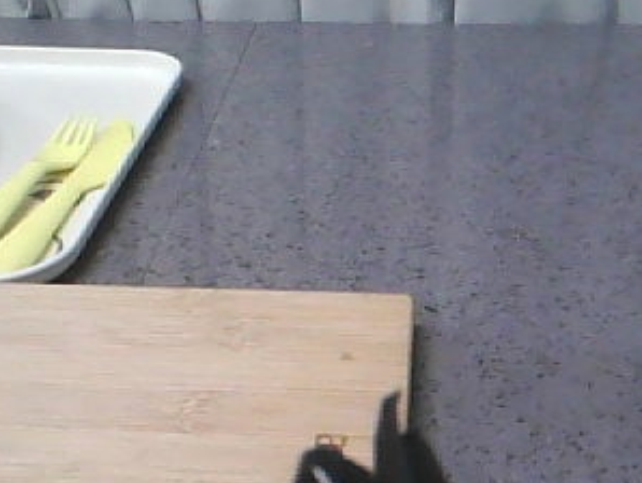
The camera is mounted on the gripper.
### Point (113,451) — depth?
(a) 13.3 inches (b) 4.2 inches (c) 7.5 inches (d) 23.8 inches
a

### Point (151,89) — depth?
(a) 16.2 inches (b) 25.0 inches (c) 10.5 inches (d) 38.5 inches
b

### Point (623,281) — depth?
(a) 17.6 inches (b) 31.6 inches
a

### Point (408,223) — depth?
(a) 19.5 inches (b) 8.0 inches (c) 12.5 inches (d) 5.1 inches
a

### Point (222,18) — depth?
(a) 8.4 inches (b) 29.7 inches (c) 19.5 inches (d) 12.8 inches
b

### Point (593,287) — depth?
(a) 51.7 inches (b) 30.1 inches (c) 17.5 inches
c

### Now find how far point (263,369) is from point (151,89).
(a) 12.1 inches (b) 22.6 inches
a

